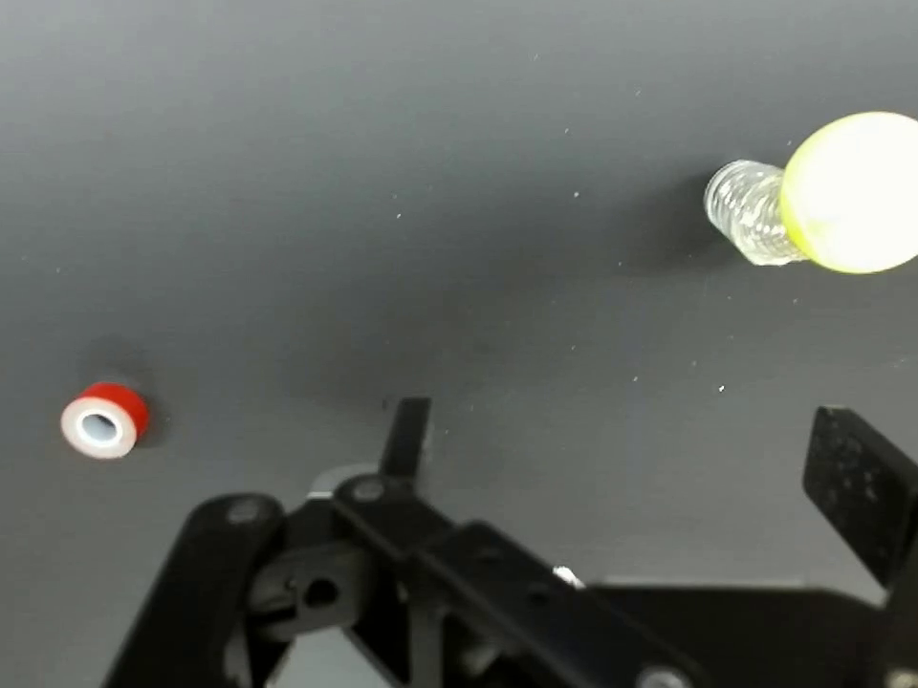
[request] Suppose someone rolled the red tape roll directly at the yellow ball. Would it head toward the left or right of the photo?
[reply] Right
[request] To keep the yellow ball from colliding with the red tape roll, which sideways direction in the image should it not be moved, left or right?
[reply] Left
